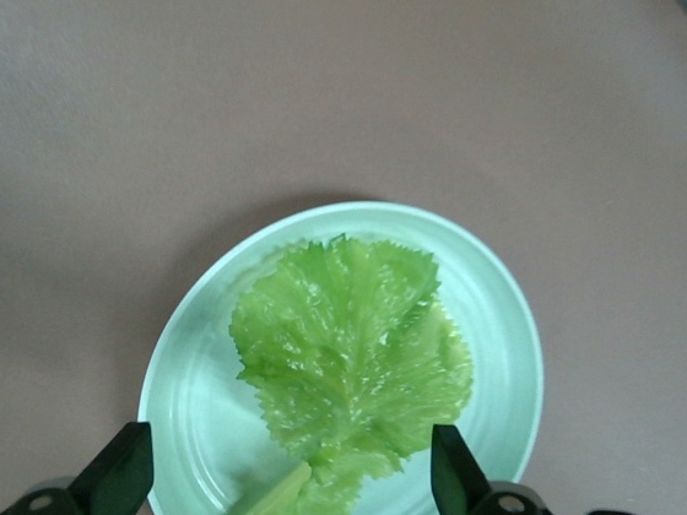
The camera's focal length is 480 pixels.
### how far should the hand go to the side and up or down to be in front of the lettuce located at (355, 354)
2.6 cm to the right / 1.9 cm up.

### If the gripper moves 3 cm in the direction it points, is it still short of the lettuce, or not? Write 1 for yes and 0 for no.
1

